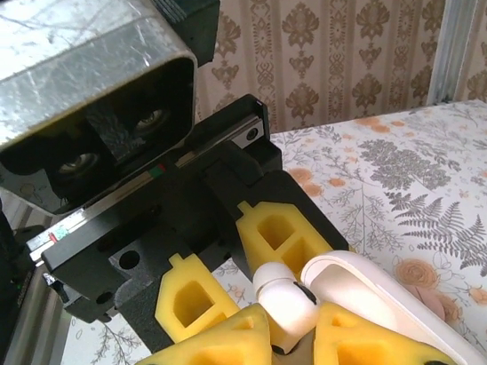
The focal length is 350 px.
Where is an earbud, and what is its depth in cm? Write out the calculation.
Pixel: (287, 301)
Opposite edges: (274, 262), (300, 339)
Size in the image = sqrt((300 - 274)**2 + (339 - 262)**2) = 81 px
Actual size ~ 2.1 cm
Depth = focal length * actual size / size in the image = 350 * 2.1 / 81 = 9.1 cm
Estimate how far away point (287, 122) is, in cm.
69.8
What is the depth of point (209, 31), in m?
0.09
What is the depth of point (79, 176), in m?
0.08
